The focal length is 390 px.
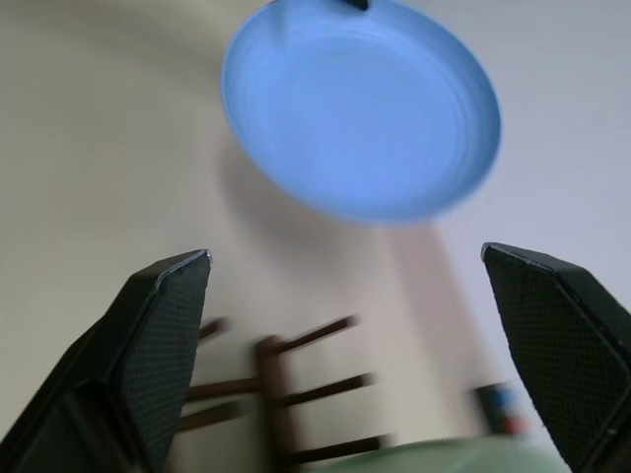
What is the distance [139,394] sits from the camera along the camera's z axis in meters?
0.063

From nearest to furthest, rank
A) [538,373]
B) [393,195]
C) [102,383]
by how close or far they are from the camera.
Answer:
[102,383] < [538,373] < [393,195]

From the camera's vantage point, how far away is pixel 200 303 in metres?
0.093

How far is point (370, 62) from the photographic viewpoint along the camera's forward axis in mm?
311

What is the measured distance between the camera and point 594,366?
0.063 meters

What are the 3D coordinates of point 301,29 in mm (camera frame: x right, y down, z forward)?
(-7, -158, 296)

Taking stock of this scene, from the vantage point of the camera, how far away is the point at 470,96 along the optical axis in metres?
0.301

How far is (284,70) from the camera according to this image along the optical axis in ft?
0.955

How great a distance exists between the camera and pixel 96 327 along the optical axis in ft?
0.209

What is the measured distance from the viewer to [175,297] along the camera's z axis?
0.076 m

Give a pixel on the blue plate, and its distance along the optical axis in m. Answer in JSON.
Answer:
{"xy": [364, 112], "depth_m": 0.293}

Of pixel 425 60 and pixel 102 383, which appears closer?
pixel 102 383

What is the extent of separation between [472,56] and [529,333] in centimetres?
28.4

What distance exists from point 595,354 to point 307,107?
0.255m

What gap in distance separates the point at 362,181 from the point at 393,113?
2.73 inches

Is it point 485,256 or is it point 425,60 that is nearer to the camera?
point 485,256

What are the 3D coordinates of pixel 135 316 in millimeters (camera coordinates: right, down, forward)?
(-29, 14, 65)

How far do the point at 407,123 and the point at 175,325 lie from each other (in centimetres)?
26.1
